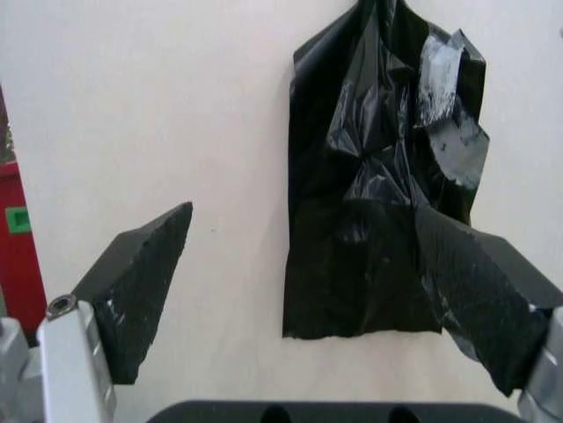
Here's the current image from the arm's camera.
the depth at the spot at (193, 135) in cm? 44.4 centimetres
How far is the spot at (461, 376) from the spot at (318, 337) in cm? 35.2 centimetres
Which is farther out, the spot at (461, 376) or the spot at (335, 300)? the spot at (461, 376)
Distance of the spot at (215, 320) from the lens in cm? 50.8 centimetres
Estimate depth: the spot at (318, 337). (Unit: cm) 53.1 centimetres
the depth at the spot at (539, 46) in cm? 50.5 centimetres
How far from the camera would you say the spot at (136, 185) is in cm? 44.5 centimetres
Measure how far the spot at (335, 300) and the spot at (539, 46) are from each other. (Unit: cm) 49.2 centimetres
